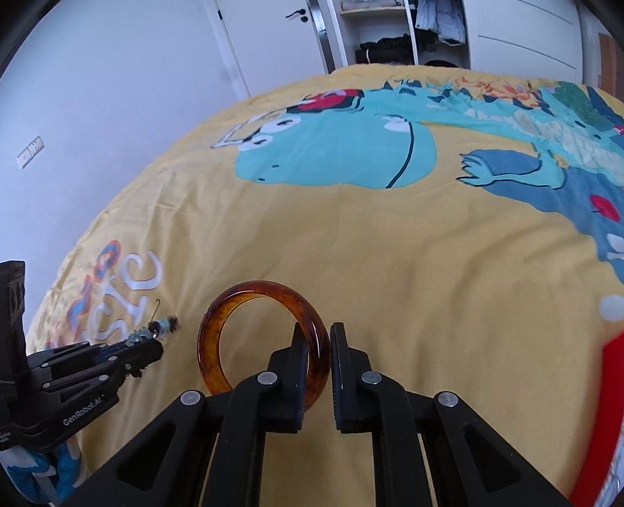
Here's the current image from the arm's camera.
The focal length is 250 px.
Prompt: What distance separates the spot at pixel [119, 284] from the spot at pixel [428, 384]?
A) 715 millimetres
B) 365 millimetres
Response: B

Prompt: Compare the depth of the spot at pixel [422, 153] and the spot at pixel [447, 228]. Which is farther?
A) the spot at pixel [447, 228]
B) the spot at pixel [422, 153]
Response: B

Prompt: Is it the spot at pixel [407, 402] or the spot at pixel [320, 295] that's farther from the camera?
A) the spot at pixel [320, 295]
B) the spot at pixel [407, 402]
Response: A

Prompt: Less than 200 millimetres between the lens and the spot at pixel [119, 284]?
A) No
B) Yes
Response: A

Prompt: How far from the camera would you say the spot at pixel [428, 384] is?
A) 124 millimetres
B) 65 millimetres
Response: A

Prompt: From where this photo was taken, how far away is the spot at pixel [232, 100]?
A) 446 millimetres
B) 911 millimetres
C) 1859 millimetres
Response: C

